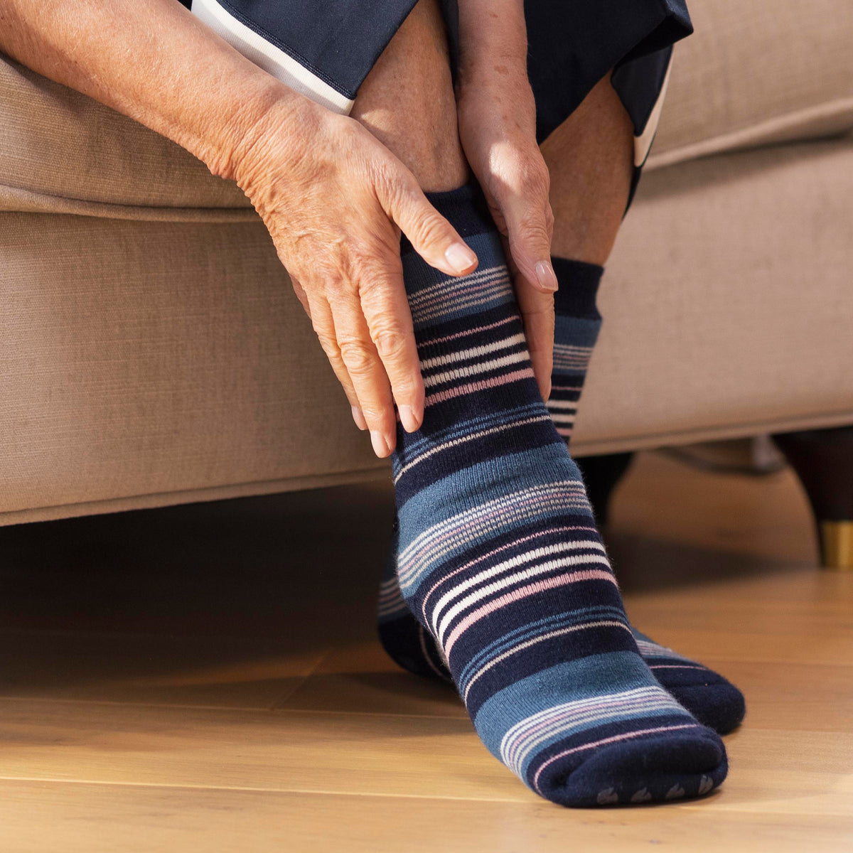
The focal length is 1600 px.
> Could you tell me the width of the striped slipper sock located at (521, 558), in cm? Round it. Write numbers in words.
Eleven centimetres.
